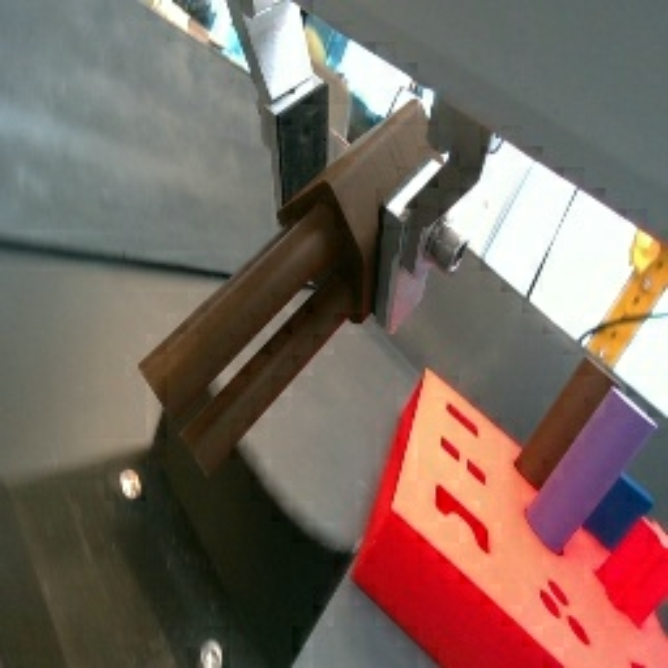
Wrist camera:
The spot at pixel (113, 58): less than 660 mm from camera? Answer: yes
At what distance from the camera does the spot at pixel (108, 593) appear? Measure in mm. Reply in plain English. Answer: The spot at pixel (108, 593) has a depth from the camera of 169 mm.
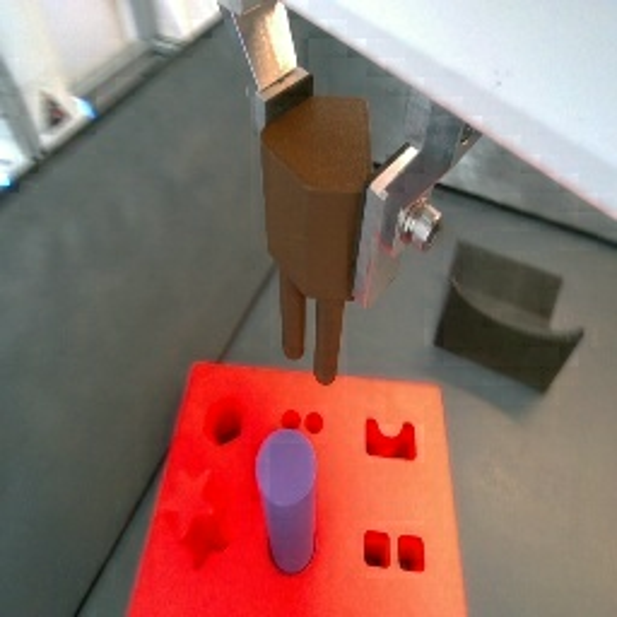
The spot at pixel (104, 126): less than 240 mm from camera? Answer: no
At what distance from the camera does the spot at pixel (90, 451) appear? Measure in mm. Reply in plain English. Answer: The spot at pixel (90, 451) has a depth from the camera of 318 mm.
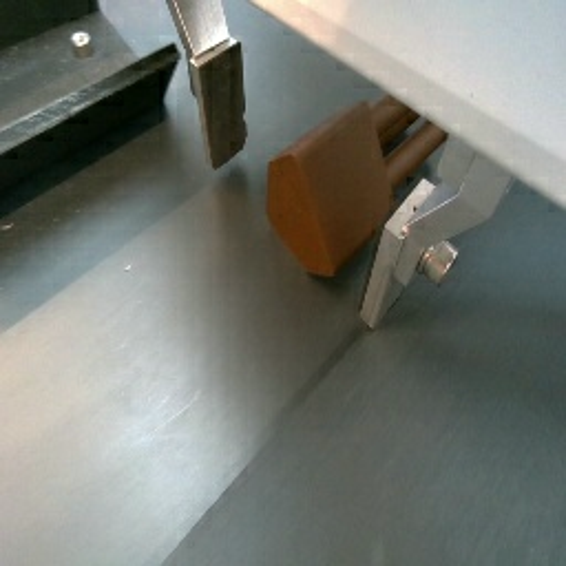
The spot at pixel (315, 520): less than 90 mm from camera? Answer: no
At what distance from the camera does the spot at pixel (18, 51) appear? Measure in mm. Reply in plain English. Answer: The spot at pixel (18, 51) has a depth from the camera of 191 mm.
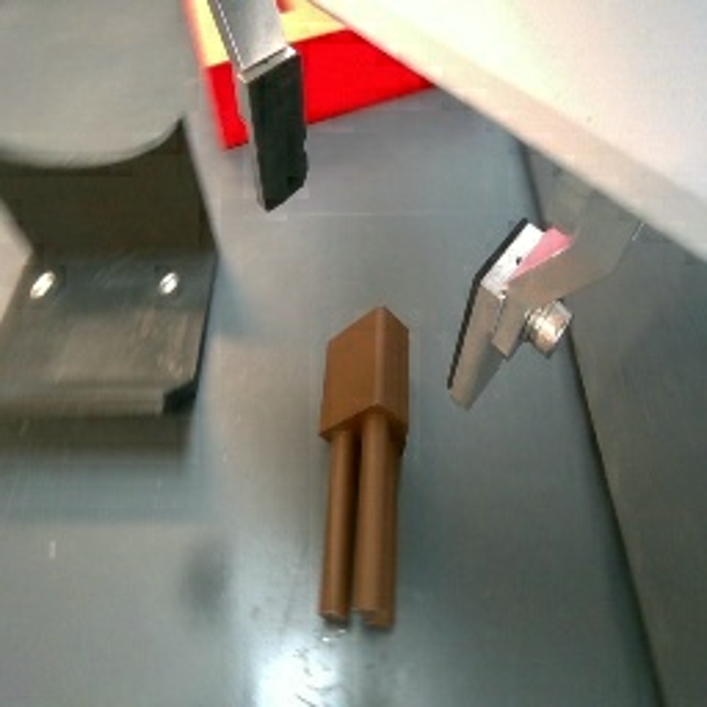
The spot at pixel (117, 236): less than 500 mm from camera? Answer: yes
At what distance from the camera does the spot at pixel (222, 625) appear? Measure in mm. Reply in plain English. Answer: The spot at pixel (222, 625) has a depth from the camera of 184 mm.
